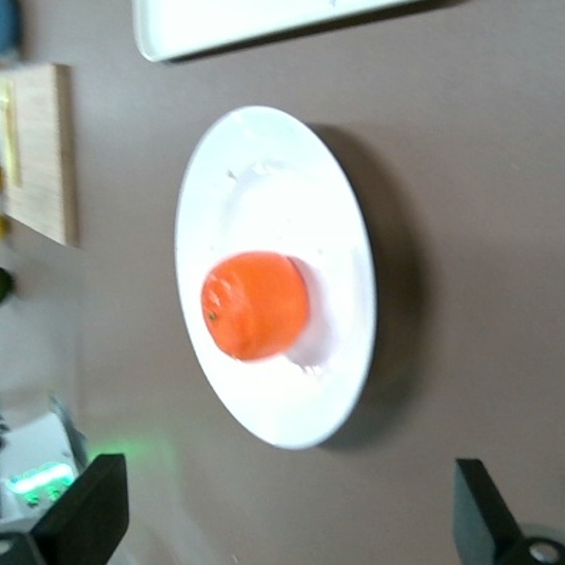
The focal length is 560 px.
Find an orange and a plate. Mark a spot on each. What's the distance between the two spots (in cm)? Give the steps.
Orange: pixel (253, 303), depth ≈ 34.9 cm
Plate: pixel (299, 180), depth ≈ 36.5 cm
Gap across the image ≈ 8.5 cm
Depth gap = 36.5 − 34.9 = 1.6 cm
Total distance = √(gap across the image² + depth gap²) = √(8.5² + 1.6²) = 8.6 cm
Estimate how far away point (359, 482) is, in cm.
36.6
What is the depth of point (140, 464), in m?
0.669
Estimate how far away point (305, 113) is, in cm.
36.6
